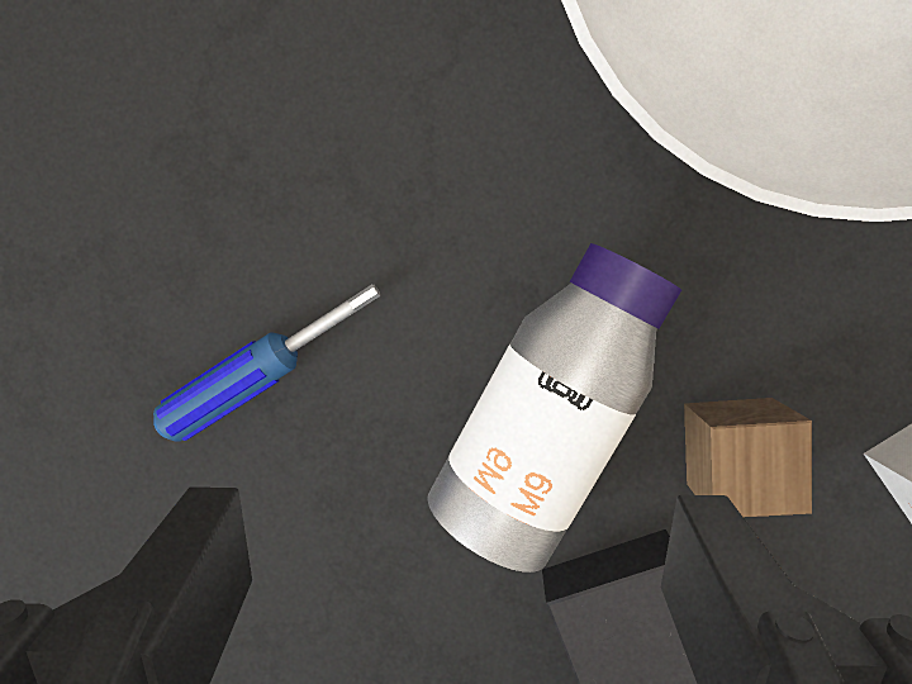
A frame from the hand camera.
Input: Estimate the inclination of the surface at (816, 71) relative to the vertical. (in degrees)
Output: 79°
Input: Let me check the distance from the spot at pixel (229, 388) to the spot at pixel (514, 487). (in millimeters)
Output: 100 millimeters
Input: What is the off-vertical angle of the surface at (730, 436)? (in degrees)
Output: 90°
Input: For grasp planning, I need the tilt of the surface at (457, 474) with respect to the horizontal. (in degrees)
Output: 57°
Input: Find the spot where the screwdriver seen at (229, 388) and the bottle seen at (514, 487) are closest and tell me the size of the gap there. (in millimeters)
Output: 46 millimeters
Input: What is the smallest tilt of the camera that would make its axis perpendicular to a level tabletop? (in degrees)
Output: 10°
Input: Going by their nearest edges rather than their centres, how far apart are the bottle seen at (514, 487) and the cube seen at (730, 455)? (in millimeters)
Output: 20 millimeters
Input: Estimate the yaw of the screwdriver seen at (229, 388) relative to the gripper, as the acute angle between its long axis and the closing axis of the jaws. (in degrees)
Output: 33°
